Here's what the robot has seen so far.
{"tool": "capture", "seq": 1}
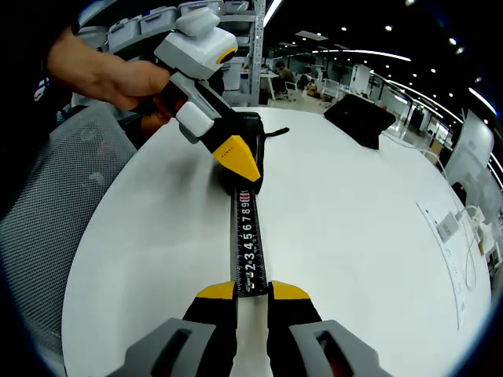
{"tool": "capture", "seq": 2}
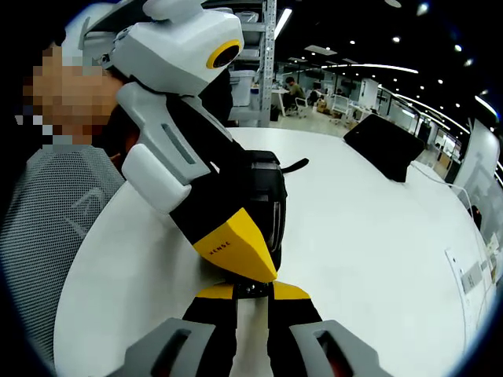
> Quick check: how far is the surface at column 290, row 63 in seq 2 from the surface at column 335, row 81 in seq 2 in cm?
164.5 cm.
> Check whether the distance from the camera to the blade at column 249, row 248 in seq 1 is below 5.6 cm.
No.
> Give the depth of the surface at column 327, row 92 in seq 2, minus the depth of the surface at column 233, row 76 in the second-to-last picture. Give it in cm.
338.7 cm.
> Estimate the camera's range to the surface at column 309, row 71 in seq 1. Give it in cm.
408.3 cm.
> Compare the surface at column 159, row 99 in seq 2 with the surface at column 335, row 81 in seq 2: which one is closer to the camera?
The surface at column 159, row 99 in seq 2.
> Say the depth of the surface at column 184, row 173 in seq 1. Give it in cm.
23.2 cm.
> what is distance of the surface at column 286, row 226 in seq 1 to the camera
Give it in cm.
17.7 cm.
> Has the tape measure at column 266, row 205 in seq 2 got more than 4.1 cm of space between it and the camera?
Yes.
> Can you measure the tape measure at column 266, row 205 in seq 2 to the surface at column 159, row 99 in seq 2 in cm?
9.0 cm.
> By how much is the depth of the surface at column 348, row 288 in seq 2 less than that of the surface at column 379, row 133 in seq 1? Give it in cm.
20.6 cm.
